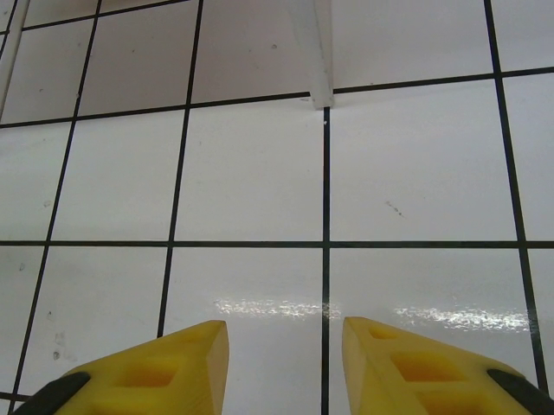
[request] Distance between the point at [145, 284] and the point at [130, 162] please
Use inches.
[reply] 4
[request] Find the distance between the point at [293, 151] and the camera. Use inches.
[reply] 9
[request] Depth estimate for the point at [145, 284], please. Use inches.
[reply] 9
[request] Camera distance of the point at [311, 41]? Use inches.
[reply] 6
[request] From the camera, how far is the point at [130, 162]? Use inches.
[reply] 10
[request] Say which is more distant from the camera: the point at [266, 241] or the point at [27, 16].
[reply] point at [27, 16]
[request] At what distance from the camera does the point at [58, 331] appear? Use inches.
[reply] 9
